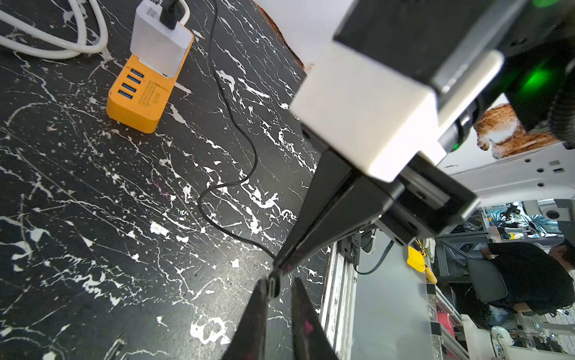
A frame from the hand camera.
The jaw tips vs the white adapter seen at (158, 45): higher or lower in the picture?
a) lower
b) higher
a
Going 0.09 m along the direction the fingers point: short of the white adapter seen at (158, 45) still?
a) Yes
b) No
a
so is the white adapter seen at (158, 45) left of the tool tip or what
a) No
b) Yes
b
